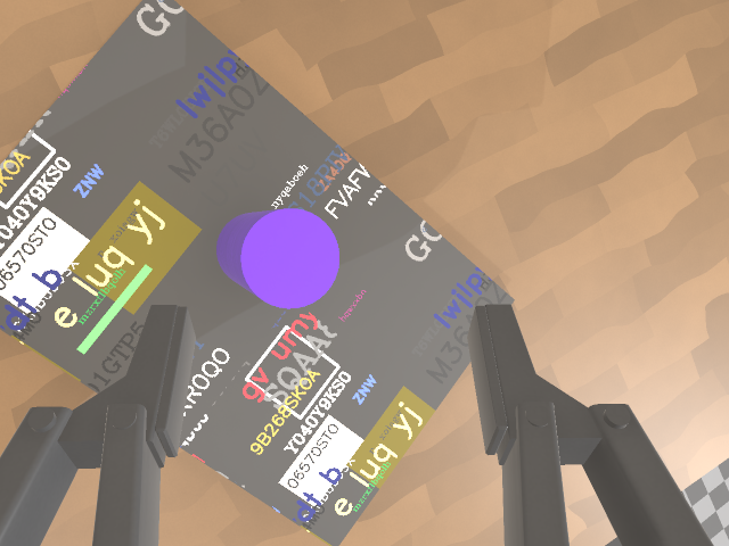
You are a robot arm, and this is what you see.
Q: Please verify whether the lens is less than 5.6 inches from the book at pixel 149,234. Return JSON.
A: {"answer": false}
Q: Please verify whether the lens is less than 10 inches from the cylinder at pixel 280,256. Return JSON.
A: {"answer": true}
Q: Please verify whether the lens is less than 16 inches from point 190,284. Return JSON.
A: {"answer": true}
